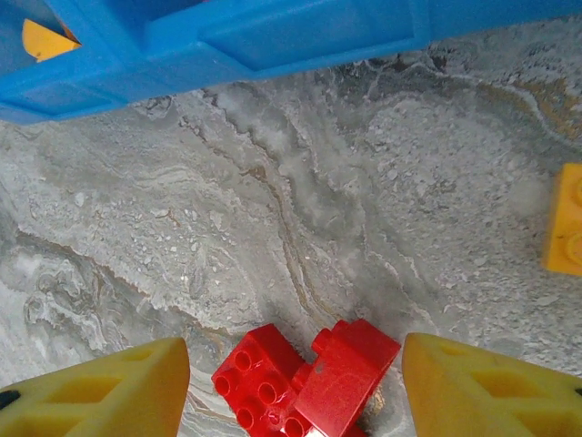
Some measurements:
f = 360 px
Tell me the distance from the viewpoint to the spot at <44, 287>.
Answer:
26.4cm
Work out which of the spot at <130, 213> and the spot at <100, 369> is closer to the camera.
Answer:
the spot at <100, 369>
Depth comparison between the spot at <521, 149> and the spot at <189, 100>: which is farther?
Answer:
the spot at <189, 100>
